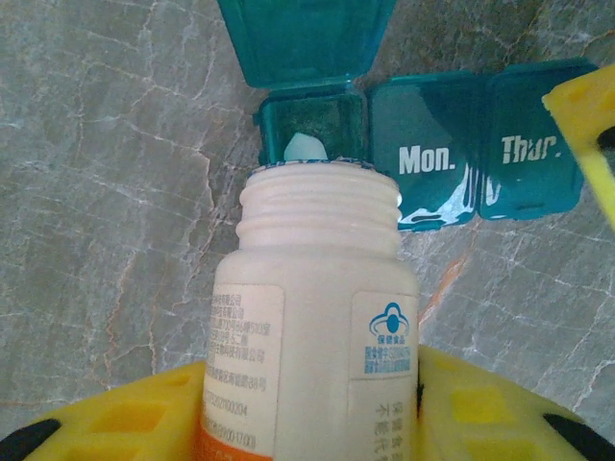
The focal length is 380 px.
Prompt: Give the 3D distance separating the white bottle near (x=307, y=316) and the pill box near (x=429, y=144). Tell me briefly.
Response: Roughly 2.3 in in a straight line.

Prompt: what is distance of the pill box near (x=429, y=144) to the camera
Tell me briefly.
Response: Roughly 3.8 in.

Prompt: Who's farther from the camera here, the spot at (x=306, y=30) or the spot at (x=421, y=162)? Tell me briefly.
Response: Farther: the spot at (x=421, y=162)

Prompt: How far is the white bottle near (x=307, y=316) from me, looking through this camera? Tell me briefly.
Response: About 2.4 in.

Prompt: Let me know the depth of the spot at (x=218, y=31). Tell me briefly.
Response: Looks like 4.1 in.

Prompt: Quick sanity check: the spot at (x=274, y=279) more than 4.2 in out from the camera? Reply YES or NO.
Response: NO

